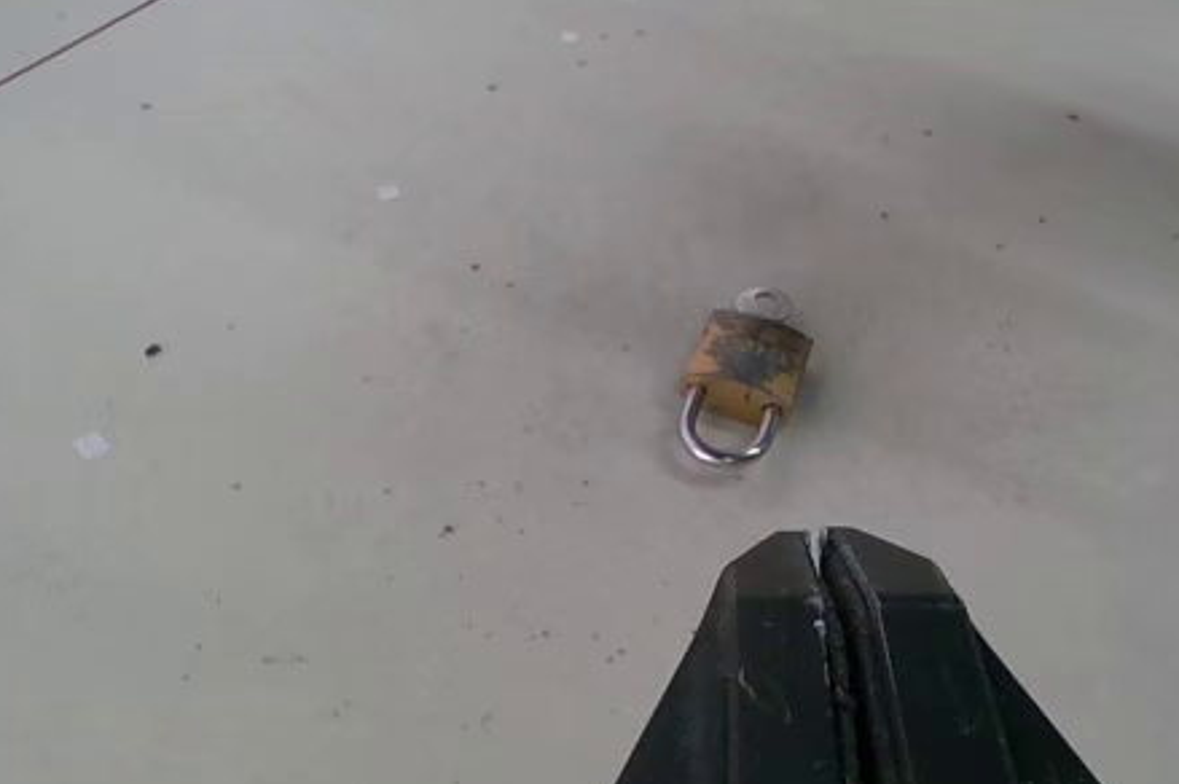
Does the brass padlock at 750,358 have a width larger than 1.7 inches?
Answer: No
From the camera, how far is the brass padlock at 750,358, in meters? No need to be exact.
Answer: 0.22 meters
